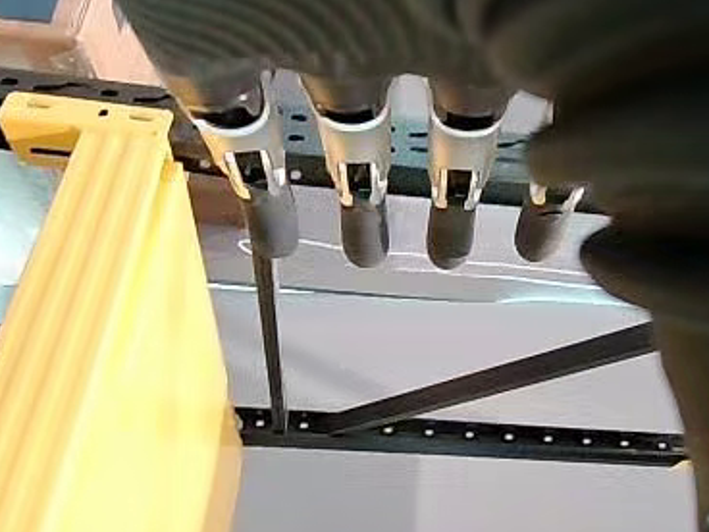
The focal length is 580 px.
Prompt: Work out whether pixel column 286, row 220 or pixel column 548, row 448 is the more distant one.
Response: Pixel column 548, row 448.

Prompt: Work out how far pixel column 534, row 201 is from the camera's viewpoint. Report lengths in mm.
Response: ~148 mm.

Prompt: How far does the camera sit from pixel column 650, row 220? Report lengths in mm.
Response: ~55 mm.

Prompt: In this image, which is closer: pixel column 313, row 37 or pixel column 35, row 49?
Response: Pixel column 313, row 37.

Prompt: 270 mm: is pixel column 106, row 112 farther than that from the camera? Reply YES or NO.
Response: YES.

